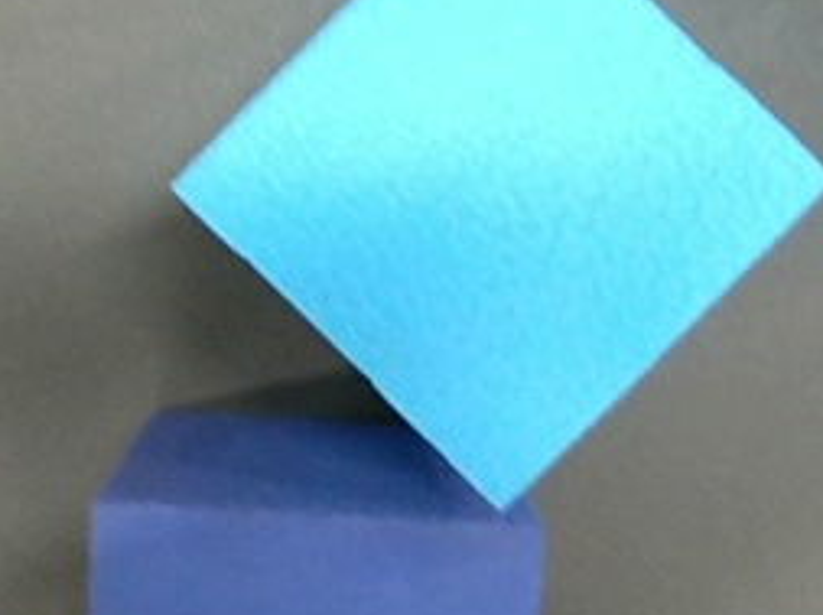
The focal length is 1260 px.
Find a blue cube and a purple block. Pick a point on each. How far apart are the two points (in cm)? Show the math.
Blue cube: pixel (502, 180), depth ≈ 15.6 cm
Purple block: pixel (313, 603), depth ≈ 16.5 cm
Difference in the image plane ≈ 5.9 cm
Depth difference = 16.5 - 15.6 = 0.9 cm
Distance = √(difference in the image plane² + depth difference²) = √(5.9² + 0.9²) = 6.0 cm
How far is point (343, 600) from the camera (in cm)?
16.4
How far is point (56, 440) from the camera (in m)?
0.221
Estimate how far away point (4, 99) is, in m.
0.216
